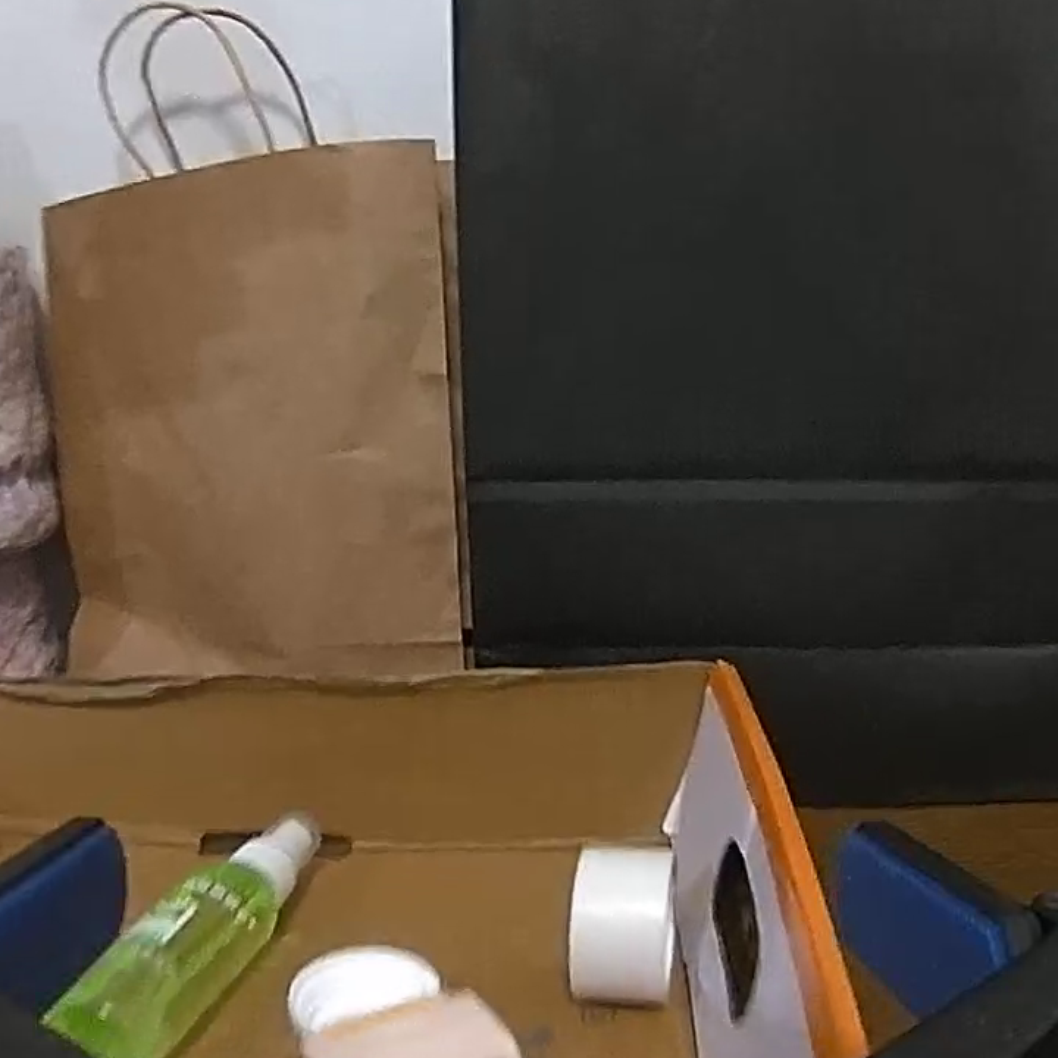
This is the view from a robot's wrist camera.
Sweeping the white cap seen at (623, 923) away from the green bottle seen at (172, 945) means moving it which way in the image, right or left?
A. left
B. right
B
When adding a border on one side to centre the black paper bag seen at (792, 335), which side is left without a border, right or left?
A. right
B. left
B
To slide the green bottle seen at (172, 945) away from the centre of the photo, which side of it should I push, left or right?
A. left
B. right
B
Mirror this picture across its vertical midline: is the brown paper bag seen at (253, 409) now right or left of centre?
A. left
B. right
B
